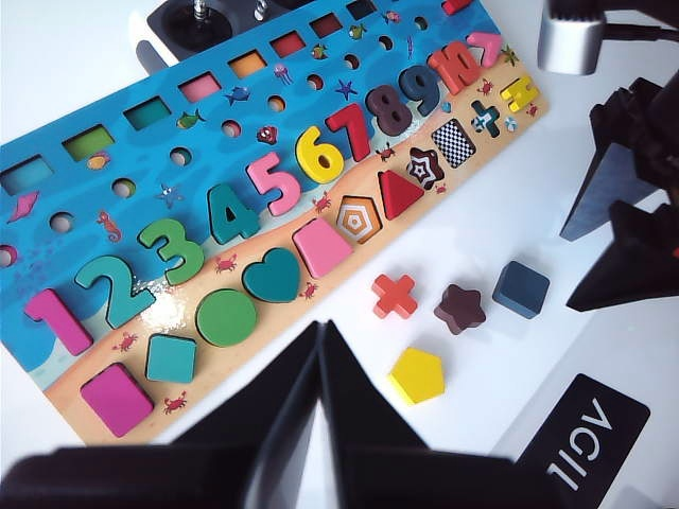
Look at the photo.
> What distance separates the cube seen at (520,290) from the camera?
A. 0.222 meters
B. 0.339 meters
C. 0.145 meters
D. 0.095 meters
B
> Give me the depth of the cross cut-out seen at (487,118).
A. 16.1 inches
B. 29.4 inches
A
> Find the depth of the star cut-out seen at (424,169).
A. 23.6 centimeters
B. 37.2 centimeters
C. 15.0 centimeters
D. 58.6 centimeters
B
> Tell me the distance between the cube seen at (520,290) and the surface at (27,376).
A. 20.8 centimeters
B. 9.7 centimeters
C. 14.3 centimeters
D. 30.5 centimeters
D
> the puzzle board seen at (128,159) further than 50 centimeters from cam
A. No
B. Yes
A
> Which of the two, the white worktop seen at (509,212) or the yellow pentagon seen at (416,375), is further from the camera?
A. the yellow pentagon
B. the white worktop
B
